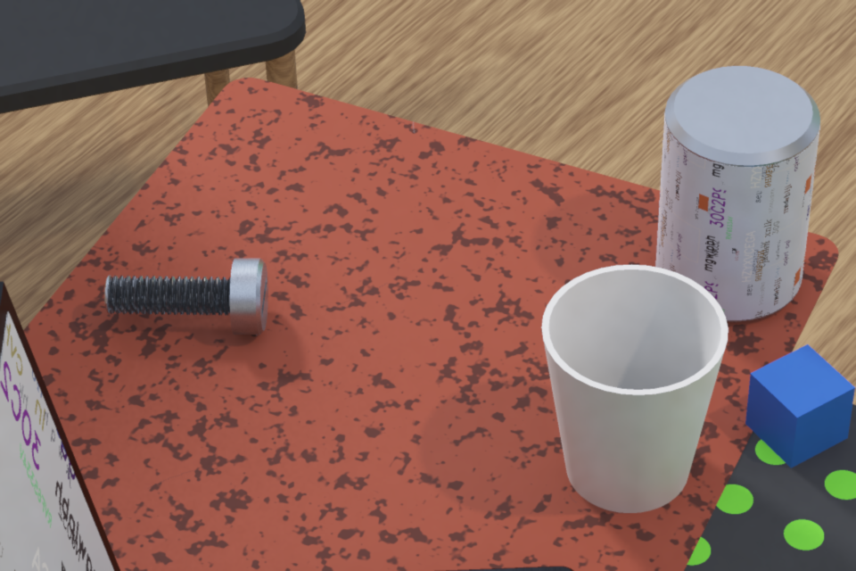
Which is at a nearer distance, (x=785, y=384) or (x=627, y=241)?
(x=785, y=384)

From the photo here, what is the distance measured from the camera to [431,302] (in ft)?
3.944

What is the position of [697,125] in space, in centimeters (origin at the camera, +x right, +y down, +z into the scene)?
(12.8, -7.6, 112.7)

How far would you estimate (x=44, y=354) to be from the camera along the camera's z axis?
118.1 centimetres

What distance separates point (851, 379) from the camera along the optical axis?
8.060ft

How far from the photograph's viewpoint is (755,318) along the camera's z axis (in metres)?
1.182

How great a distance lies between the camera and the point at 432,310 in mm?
1197

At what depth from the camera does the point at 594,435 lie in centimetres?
105.8

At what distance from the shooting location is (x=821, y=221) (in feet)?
8.643

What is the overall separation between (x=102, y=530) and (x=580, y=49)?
1.906 m

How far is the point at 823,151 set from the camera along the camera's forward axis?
2.722 m

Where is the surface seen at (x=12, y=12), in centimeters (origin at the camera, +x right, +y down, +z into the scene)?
(-38.2, -25.0, 218.1)

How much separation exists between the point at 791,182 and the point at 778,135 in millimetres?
24

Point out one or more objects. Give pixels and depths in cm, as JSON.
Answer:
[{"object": "cup", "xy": [632, 351], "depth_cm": 111.0}, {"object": "block", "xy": [799, 405], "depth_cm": 109.7}]

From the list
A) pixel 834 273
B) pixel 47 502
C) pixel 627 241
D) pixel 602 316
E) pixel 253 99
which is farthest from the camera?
pixel 834 273

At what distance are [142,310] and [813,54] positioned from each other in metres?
1.801

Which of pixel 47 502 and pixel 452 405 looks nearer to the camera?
pixel 47 502

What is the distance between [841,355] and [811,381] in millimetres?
1398
